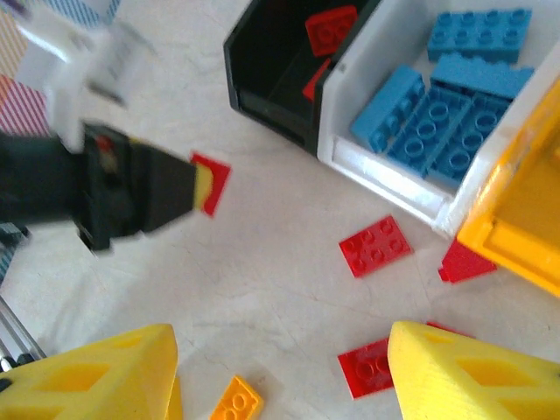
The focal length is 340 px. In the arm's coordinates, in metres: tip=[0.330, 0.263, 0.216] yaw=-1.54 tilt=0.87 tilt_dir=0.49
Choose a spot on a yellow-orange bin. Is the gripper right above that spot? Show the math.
Yellow-orange bin: at (507, 236)
Spot straight below the gripper: (402, 323)
Gap right in the picture: about 0.073 m
Gap up in the picture: about 0.049 m
Picture right, in the arm's axes = (cos(yaw), sin(yaw)) = (cos(-1.54), sin(-1.54)) = (0.031, -1.000)
Picture up, in the arm's axes = (-sin(yaw), cos(yaw)) = (1.000, 0.031)
Move = gap right * picture right + gap up * picture up = 0.073 * (0.031, -1.000) + 0.049 * (1.000, 0.031) = (0.051, -0.071) m
New position = tip + move = (0.330, 0.263) + (0.051, -0.071) = (0.381, 0.192) m
Distance to move = sqrt(0.051^2 + (-0.071)^2) = 0.087 m
Lined up (within 0.02 m)? 0.087 >= 0.02, so no
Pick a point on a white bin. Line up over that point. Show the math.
White bin: at (385, 179)
Spot straight below the gripper: (402, 323)
Gap right in the picture: about 0.008 m, ignoring height (the point only appears left of the landing spot because of the viewpoint)
Gap up in the picture: about 0.099 m
Picture right, in the arm's axes = (cos(yaw), sin(yaw)) = (cos(-1.54), sin(-1.54)) = (0.031, -1.000)
Picture up, in the arm's axes = (-sin(yaw), cos(yaw)) = (1.000, 0.031)
Move = gap right * picture right + gap up * picture up = 0.008 * (0.031, -1.000) + 0.099 * (1.000, 0.031) = (0.099, -0.005) m
New position = tip + move = (0.330, 0.263) + (0.099, -0.005) = (0.429, 0.258) m
Distance to move = sqrt(0.099^2 + (-0.005)^2) = 0.099 m
Lined up to begin with (within 0.02 m)? 0.099 >= 0.02, so no
